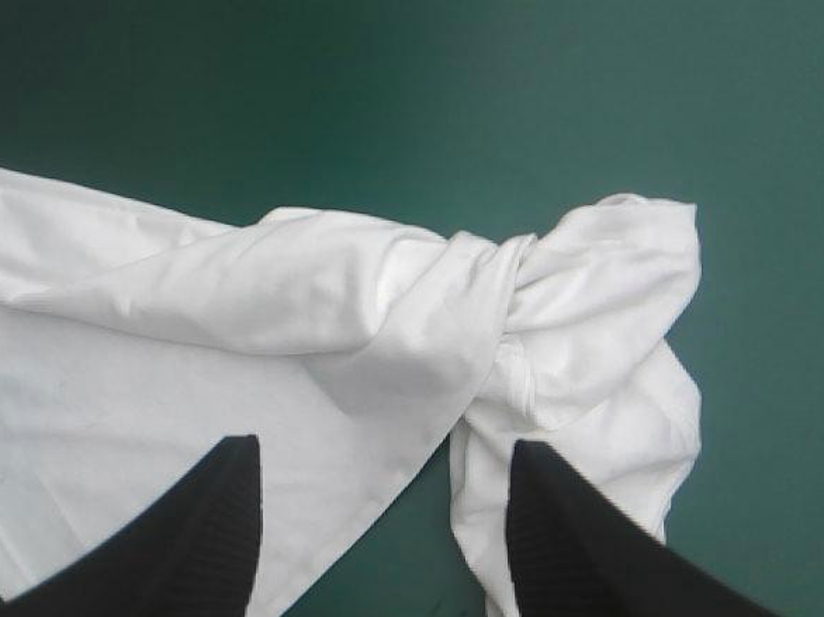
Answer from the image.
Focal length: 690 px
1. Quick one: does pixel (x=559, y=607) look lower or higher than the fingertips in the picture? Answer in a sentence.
In the picture, pixel (x=559, y=607) appears lower than the fingertips.
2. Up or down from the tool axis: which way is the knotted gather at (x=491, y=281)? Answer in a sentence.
It's down in the gripper's frame.
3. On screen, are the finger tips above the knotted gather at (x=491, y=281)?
No.
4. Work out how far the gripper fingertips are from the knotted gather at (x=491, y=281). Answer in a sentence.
I'd put it at 22.1 cm.
